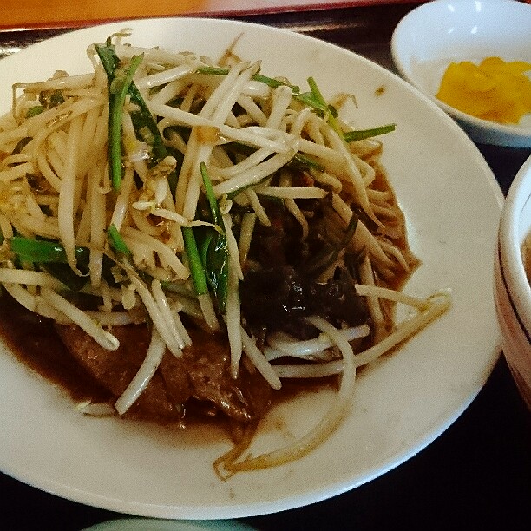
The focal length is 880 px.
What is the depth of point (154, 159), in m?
0.362
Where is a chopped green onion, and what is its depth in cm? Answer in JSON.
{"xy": [42, 251], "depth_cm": 36.1}
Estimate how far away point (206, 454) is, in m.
0.339
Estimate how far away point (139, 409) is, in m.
0.359
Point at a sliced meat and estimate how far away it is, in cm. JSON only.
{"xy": [171, 374], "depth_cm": 36.4}
